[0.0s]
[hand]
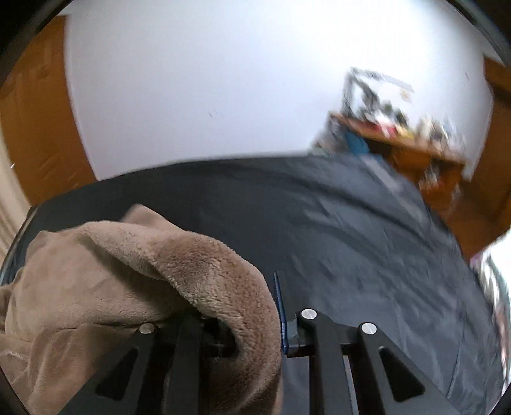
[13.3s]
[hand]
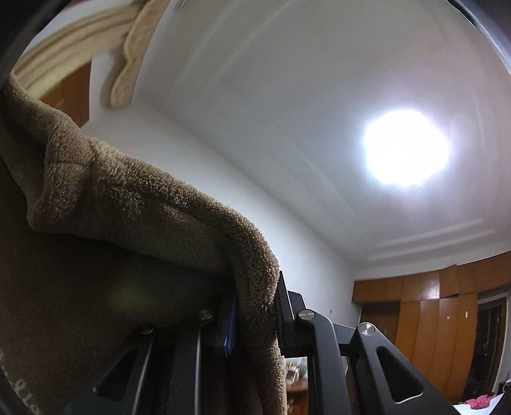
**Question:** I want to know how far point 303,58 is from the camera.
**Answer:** 1.18 metres

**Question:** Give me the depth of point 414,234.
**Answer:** 2.55 metres

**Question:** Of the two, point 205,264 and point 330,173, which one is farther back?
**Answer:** point 330,173

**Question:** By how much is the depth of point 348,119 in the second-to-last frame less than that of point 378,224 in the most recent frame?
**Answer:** 1.31 metres

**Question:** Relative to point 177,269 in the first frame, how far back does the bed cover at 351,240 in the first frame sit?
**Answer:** 0.20 metres

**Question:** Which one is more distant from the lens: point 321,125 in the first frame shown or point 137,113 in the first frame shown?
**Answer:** point 321,125 in the first frame shown

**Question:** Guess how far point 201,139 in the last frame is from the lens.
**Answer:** 2.18 metres

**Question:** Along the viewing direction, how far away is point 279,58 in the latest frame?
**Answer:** 1.22 metres

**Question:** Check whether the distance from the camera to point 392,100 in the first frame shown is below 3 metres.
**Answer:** yes

